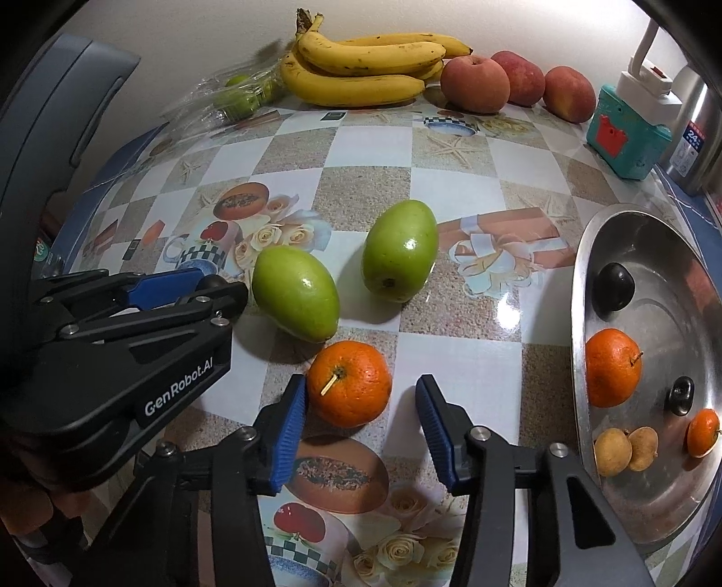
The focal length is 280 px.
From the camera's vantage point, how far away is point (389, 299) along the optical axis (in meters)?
0.131

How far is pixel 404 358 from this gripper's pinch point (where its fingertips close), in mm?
25

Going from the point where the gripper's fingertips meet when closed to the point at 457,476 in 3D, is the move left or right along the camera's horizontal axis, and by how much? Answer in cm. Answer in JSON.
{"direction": "right", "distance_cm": 2.6}

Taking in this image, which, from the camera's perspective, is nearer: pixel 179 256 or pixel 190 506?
pixel 190 506

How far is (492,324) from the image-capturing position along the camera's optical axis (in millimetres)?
133

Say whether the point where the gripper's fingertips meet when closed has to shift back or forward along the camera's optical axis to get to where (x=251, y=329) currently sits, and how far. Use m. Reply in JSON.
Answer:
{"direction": "forward", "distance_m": 0.021}

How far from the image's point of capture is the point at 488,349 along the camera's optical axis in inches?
5.04

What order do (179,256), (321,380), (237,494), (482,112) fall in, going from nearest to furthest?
(237,494)
(321,380)
(179,256)
(482,112)

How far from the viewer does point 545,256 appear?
0.142 m

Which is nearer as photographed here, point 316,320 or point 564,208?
point 316,320

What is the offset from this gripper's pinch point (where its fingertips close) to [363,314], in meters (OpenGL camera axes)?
(0.001, 0.035, -0.015)

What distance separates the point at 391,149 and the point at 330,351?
0.547 ft

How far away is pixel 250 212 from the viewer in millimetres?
187

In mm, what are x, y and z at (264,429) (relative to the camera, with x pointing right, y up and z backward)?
(-31, -39, -80)

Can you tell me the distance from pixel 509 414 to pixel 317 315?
0.340 ft

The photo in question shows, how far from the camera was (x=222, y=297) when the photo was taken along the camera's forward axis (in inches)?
5.10

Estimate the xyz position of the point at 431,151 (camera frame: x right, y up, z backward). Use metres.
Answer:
(0.056, 0.125, -0.186)

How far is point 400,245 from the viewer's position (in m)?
0.119

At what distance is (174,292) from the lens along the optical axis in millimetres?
135

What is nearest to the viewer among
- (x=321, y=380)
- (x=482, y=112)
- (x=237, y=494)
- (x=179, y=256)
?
(x=237, y=494)

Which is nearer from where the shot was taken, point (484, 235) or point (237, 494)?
point (237, 494)

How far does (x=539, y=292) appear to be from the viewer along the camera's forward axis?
13.5 cm

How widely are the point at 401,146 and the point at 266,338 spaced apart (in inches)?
6.84

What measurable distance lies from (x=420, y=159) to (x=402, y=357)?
0.148 meters

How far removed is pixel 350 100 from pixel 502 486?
0.309 m

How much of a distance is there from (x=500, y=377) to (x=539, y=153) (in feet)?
0.664

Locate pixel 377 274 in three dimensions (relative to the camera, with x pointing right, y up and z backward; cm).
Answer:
(0.8, 1.6, -12.3)
